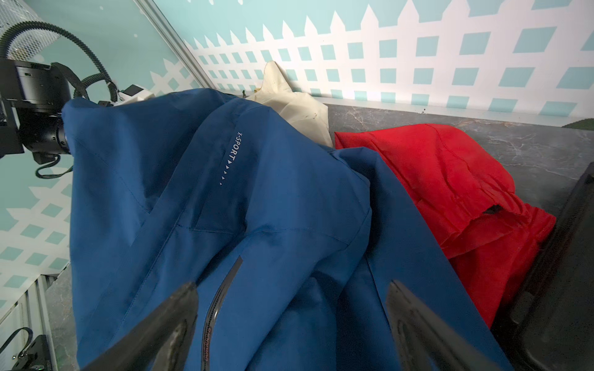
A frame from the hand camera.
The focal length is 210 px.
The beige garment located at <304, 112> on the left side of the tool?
no

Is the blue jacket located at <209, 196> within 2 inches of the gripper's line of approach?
no

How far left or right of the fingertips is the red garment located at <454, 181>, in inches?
7.3 inches right

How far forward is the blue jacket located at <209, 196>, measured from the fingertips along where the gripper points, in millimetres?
about 132 millimetres

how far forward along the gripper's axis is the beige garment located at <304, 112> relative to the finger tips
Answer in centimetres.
about 37.4 centimetres

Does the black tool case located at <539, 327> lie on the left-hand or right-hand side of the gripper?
right

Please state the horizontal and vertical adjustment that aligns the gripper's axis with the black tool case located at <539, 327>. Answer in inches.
7.8 inches right, then 3.4 inches down

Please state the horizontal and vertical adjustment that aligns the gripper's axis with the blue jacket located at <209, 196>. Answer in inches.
3.6 inches left, then 1.1 inches down

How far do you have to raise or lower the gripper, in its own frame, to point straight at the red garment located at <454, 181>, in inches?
0.8 inches down

